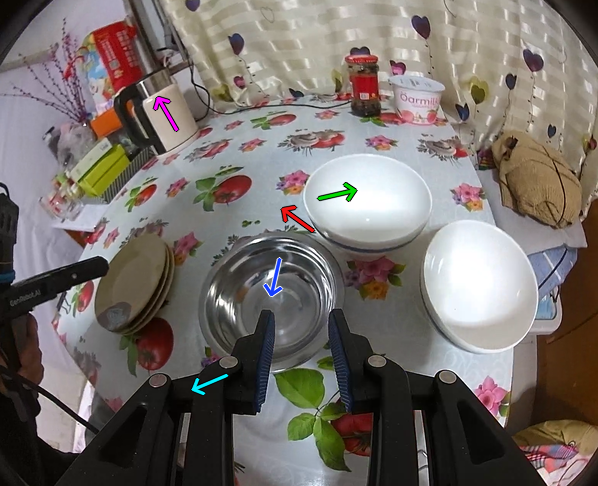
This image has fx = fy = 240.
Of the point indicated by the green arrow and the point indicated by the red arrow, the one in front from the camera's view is the point indicated by the green arrow.
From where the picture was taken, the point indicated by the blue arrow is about 23.0 cm away.
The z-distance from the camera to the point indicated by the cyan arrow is 6.5 cm.
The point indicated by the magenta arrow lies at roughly 41.4 cm from the camera.
